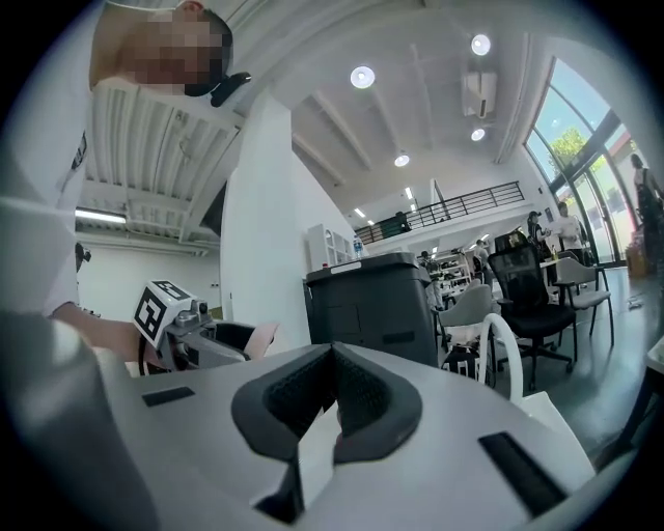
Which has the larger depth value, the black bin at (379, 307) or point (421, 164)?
Point (421, 164).
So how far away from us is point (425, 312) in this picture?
About 0.56 metres.
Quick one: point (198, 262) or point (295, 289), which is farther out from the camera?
Point (198, 262).
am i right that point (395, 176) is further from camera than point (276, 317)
Yes.
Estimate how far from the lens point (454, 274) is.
About 4.61 metres.
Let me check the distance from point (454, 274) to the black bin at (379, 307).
About 5.70 metres.
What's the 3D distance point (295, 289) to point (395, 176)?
About 6.03 metres.
